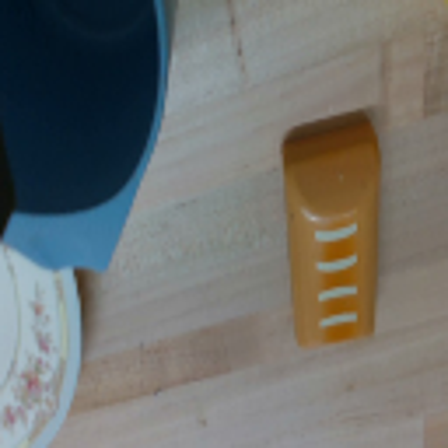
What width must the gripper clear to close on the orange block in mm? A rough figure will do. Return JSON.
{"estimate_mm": 43}
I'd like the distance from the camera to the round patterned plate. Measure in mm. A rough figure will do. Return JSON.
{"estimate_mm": 243}
